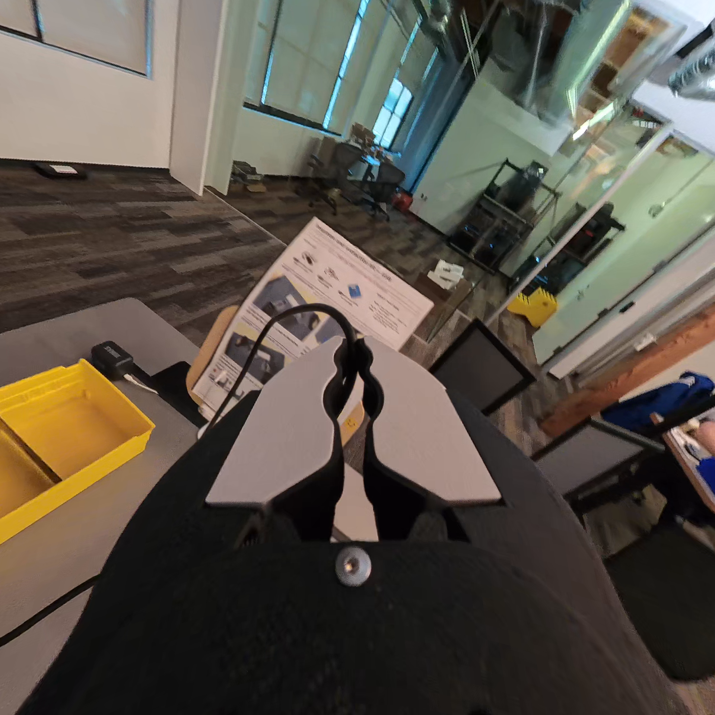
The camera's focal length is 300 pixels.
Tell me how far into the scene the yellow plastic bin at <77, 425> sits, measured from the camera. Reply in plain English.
I'd say 0.61 m.
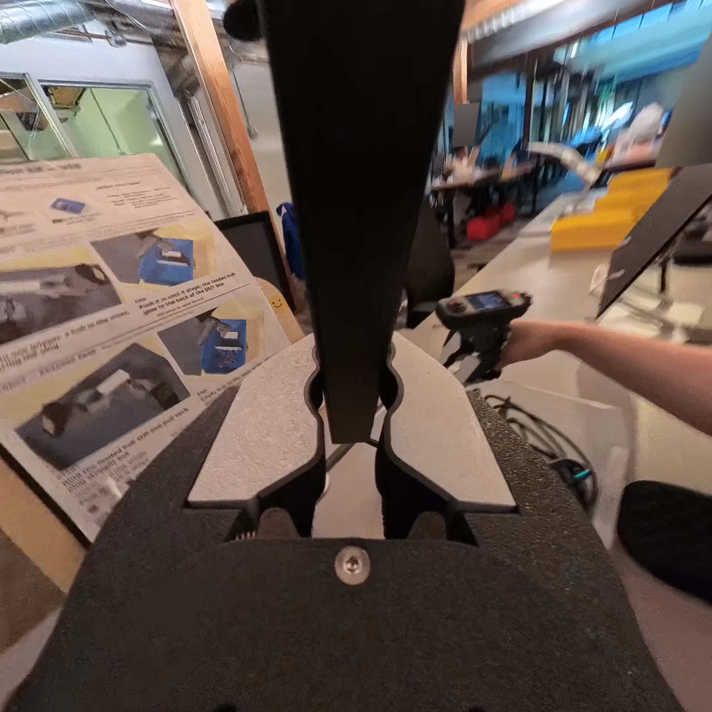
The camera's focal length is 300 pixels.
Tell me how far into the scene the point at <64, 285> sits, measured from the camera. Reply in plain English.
I'd say 0.30 m.
